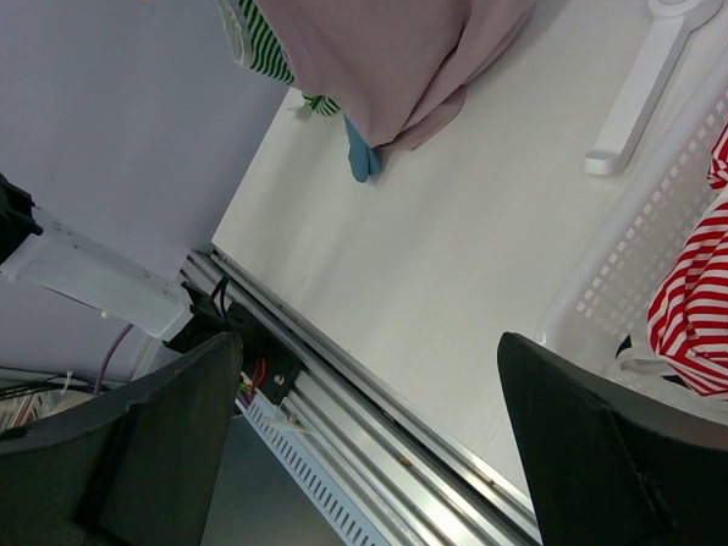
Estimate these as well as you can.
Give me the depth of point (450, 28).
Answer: Around 51.9 cm.
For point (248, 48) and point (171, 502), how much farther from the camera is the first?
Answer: Around 44.6 cm.
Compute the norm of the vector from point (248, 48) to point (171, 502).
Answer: Around 54.5 cm.
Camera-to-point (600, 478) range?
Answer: Around 8.1 cm.
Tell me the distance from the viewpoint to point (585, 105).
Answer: Around 48.5 cm.
